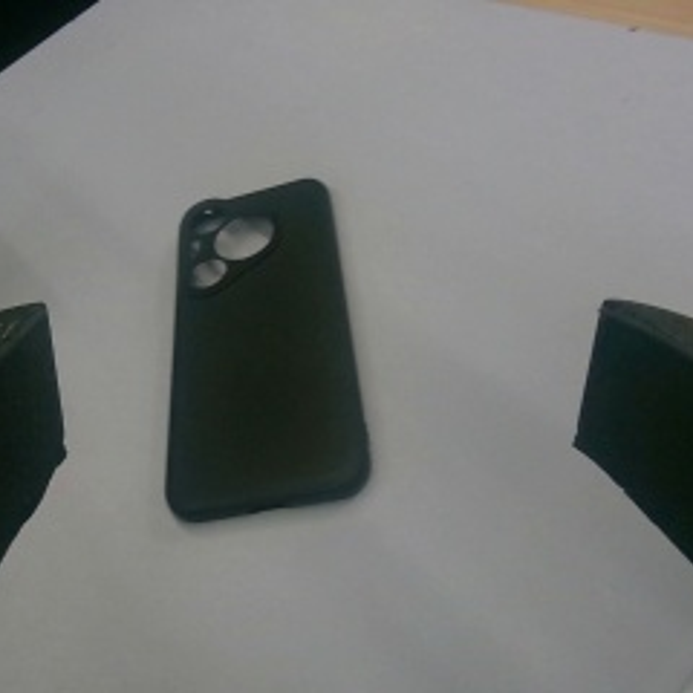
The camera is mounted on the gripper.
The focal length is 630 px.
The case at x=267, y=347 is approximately 7.6 cm in width.
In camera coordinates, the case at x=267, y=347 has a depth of 25.7 cm.
